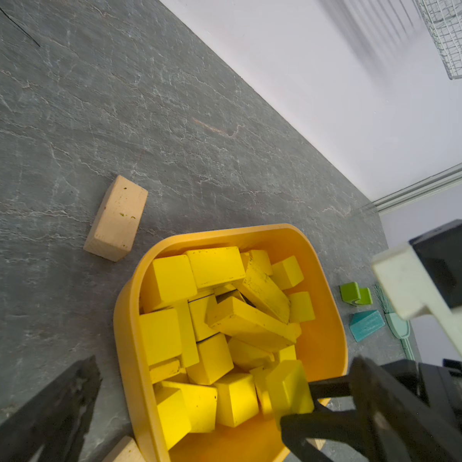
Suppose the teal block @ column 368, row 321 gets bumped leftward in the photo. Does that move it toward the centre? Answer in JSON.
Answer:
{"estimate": "yes"}
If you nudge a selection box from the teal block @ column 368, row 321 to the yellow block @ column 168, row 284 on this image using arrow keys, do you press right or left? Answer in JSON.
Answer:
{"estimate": "left"}
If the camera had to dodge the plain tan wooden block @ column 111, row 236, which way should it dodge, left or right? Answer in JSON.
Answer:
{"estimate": "right"}
